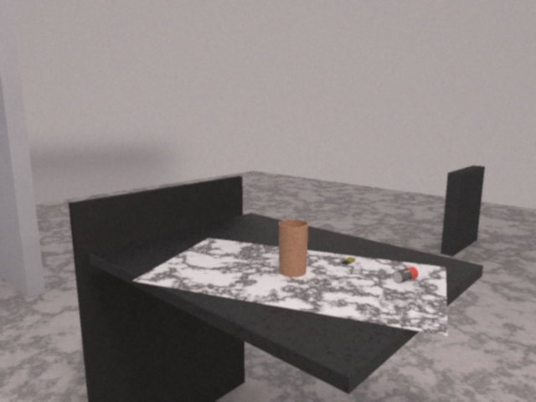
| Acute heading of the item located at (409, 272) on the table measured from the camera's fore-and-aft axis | 57 degrees |
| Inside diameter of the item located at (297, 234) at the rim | 0.06 m |
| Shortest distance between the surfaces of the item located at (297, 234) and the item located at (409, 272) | 0.18 m |
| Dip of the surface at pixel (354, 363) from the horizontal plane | 0 degrees |
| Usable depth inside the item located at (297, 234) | 0.11 m |
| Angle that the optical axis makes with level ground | 12 degrees |
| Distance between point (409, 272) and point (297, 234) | 0.25 m |
